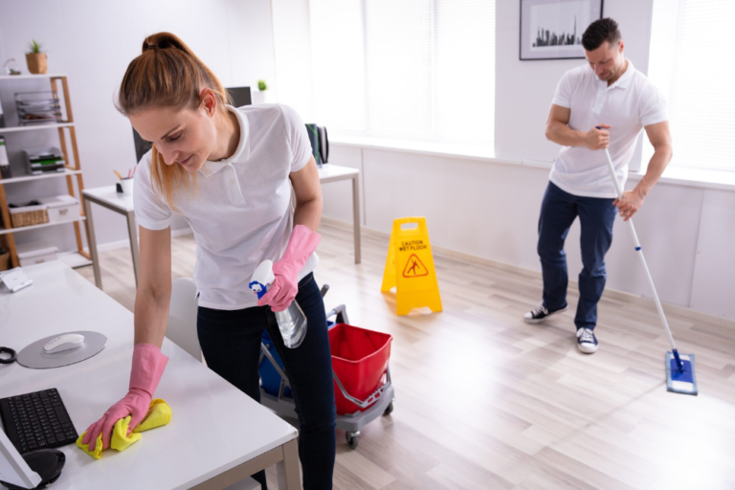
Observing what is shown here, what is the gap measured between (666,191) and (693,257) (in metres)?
0.39

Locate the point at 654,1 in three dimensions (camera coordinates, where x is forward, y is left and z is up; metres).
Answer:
(3.06, -1.51, 1.29)

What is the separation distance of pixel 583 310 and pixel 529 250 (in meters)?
0.99

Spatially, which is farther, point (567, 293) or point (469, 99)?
point (469, 99)

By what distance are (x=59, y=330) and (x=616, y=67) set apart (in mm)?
2494

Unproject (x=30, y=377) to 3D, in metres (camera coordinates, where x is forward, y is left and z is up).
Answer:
(1.44, 0.84, -0.33)

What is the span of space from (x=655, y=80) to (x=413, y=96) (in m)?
2.17

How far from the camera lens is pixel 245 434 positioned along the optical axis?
1153 mm

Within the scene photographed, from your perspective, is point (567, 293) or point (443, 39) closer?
point (567, 293)

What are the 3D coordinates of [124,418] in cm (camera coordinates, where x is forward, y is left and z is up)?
(116, 49, -35)

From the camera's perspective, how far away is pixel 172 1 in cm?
503

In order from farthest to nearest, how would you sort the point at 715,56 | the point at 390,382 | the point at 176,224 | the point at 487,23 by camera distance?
the point at 176,224 > the point at 487,23 > the point at 715,56 > the point at 390,382

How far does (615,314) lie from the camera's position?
332 cm

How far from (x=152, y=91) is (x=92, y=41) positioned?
13.8 ft

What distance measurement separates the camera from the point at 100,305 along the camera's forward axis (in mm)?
1839

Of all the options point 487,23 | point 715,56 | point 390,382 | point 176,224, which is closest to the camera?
point 390,382

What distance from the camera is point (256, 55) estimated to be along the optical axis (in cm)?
558

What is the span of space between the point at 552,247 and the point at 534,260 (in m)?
0.85

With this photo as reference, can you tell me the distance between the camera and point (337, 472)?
2.12 meters

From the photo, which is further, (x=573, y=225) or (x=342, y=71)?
(x=342, y=71)

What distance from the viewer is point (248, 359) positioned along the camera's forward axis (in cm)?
148

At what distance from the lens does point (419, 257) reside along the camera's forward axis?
348 cm

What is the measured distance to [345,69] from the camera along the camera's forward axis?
5598mm
